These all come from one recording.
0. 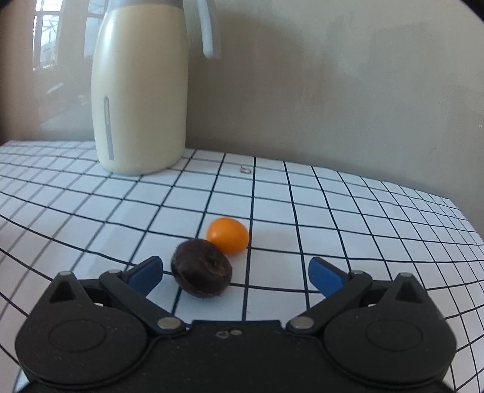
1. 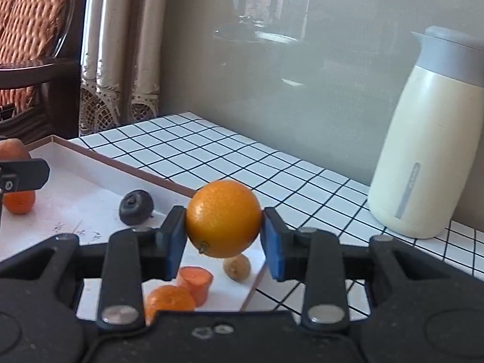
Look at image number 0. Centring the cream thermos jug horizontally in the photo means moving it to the right.
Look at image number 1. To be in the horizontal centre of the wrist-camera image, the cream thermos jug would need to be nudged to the left.
